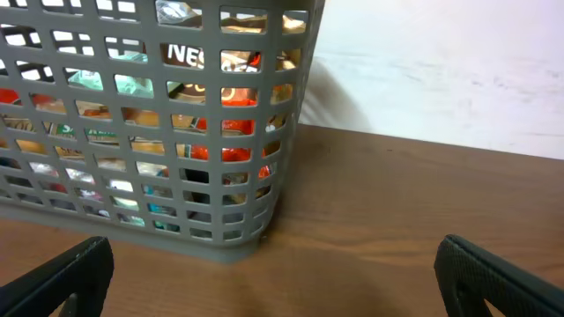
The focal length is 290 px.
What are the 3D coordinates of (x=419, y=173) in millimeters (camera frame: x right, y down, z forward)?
(240, 29, 487)

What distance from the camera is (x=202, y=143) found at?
199mm

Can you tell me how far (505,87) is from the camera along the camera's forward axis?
53.6cm

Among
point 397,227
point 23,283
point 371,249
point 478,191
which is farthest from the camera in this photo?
point 478,191

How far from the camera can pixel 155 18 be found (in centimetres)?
15.5

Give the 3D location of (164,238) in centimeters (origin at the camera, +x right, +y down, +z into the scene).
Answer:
(-11.6, 8.2, 28.6)

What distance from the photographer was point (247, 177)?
0.779 ft

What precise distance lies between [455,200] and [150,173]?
16.62 inches

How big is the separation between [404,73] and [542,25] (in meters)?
0.223

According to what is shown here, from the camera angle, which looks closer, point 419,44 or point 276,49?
point 276,49

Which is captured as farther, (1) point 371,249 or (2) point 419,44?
(2) point 419,44

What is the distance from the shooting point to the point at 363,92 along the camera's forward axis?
587mm

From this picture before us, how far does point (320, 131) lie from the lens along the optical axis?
0.604m

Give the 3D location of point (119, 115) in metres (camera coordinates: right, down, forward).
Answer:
(-0.110, -0.028, 0.195)

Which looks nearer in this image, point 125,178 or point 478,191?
point 125,178

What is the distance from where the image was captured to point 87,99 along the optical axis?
191 mm

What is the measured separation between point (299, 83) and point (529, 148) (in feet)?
2.059

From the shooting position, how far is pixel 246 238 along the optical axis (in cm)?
27.3

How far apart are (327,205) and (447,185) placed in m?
0.219

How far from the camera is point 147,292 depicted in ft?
0.862

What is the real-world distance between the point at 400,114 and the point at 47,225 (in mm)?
607

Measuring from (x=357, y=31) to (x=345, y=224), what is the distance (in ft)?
1.218

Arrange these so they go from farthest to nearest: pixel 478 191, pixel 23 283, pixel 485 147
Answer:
pixel 485 147, pixel 478 191, pixel 23 283
